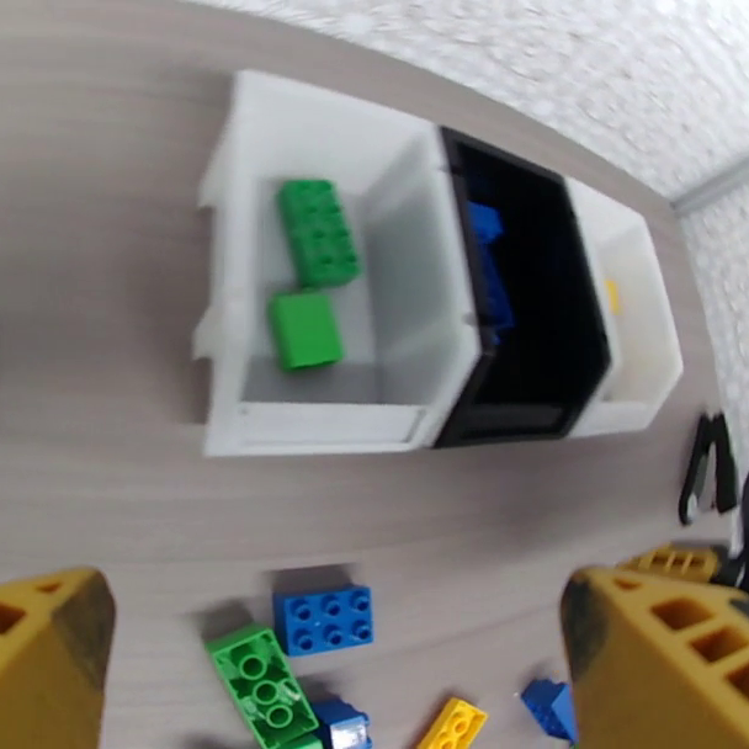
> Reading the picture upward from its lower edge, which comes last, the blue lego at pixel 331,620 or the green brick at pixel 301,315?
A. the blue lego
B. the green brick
B
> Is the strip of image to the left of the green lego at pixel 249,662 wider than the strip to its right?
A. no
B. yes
A
